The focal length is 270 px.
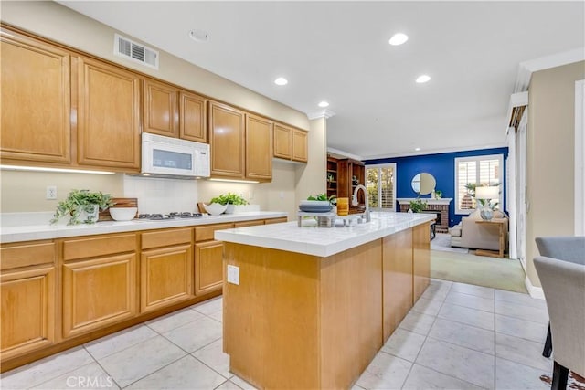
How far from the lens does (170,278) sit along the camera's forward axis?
2.56 m

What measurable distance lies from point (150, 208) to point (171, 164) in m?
0.57

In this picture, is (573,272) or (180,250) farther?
(180,250)

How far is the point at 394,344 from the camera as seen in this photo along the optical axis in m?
2.04

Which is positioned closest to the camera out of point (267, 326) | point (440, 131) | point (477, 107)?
point (267, 326)

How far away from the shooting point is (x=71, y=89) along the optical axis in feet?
7.27

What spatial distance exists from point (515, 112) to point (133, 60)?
197 inches

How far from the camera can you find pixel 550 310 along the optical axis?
128cm

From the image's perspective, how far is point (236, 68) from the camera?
319cm

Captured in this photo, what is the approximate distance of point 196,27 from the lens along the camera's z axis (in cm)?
243

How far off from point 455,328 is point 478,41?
8.62ft

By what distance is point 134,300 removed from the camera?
2.30m

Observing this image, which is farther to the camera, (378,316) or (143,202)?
(143,202)

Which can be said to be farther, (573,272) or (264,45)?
(264,45)

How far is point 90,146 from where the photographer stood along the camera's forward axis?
230 cm

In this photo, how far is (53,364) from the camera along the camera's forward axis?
1831 mm

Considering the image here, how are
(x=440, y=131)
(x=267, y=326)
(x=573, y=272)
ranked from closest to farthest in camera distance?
1. (x=573, y=272)
2. (x=267, y=326)
3. (x=440, y=131)

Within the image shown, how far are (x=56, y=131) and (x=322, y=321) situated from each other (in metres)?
2.42

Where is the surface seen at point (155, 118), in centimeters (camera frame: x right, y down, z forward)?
(-139, -78, 276)

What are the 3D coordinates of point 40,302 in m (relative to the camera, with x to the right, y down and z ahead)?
(-1.70, 0.73, 1.84)

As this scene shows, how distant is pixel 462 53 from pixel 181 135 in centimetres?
308

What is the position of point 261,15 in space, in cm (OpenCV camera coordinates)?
(-25, -148, 225)

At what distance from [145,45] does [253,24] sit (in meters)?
1.13
